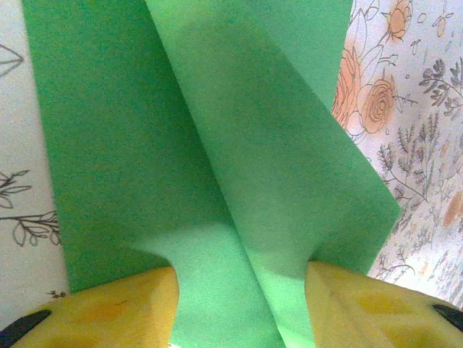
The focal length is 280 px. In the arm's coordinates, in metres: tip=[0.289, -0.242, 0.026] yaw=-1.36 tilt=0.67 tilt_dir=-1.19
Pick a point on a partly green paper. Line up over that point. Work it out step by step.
Partly green paper: at (306, 199)
Spot straight below the gripper: (220, 261)
Gap right in the picture ≈ 0.019 m
Gap up in the picture ≈ 0.027 m
Picture right, in the arm's axes = (cos(yaw), sin(yaw)) = (cos(-1.36), sin(-1.36)) = (0.209, -0.978)
Picture up, in the arm's axes = (-sin(yaw), cos(yaw)) = (0.978, 0.209)
Move = gap right × picture right + gap up × picture up = 0.019 × (0.209, -0.978) + 0.027 × (0.978, 0.209) = (0.030, -0.013) m
Target = tip + move = (0.289, -0.242) + (0.030, -0.013) = (0.319, -0.255) m
Length of the move = √(0.030² + (-0.013)²) = 0.033 m
Lined up before moving (within 0.02 m)? 0.033 ≥ 0.02, so no
